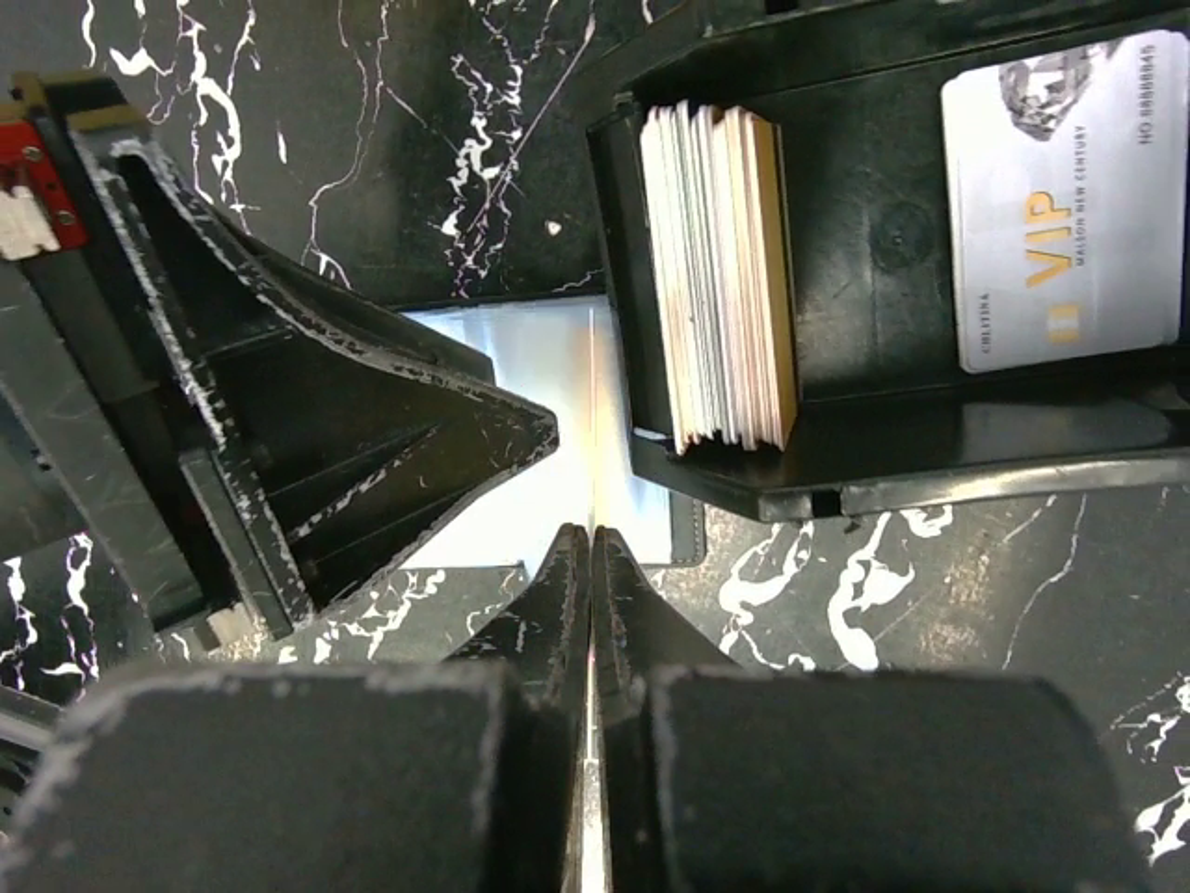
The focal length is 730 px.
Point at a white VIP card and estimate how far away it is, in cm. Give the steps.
Pixel: (1064, 140)
Opposite edges: (1064, 53), (1084, 354)
Size in pixels = √((1084 - 1064)² + (354 - 53)²) = 302 px
True size ≈ 8.4 cm
Depth = focal length × true size / size in pixels = 730 × 8.4 / 302 = 20.3 cm
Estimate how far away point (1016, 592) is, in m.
0.26
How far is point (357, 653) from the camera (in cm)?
31.6
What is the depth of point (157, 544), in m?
0.13
